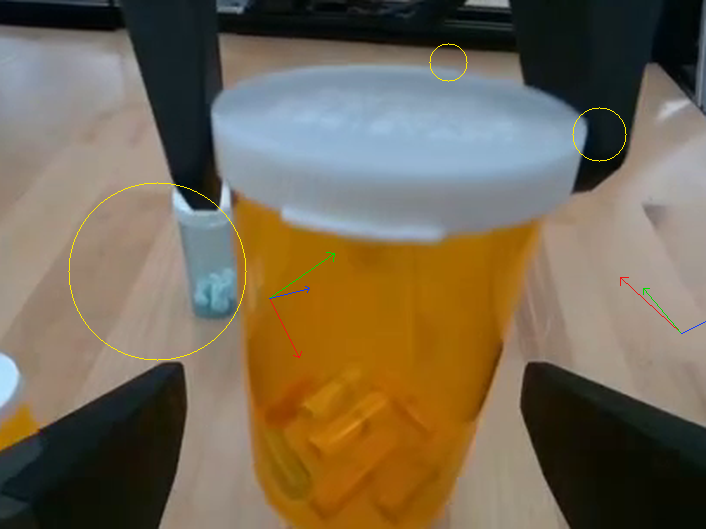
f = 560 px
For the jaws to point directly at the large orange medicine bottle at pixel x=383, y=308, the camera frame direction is up.
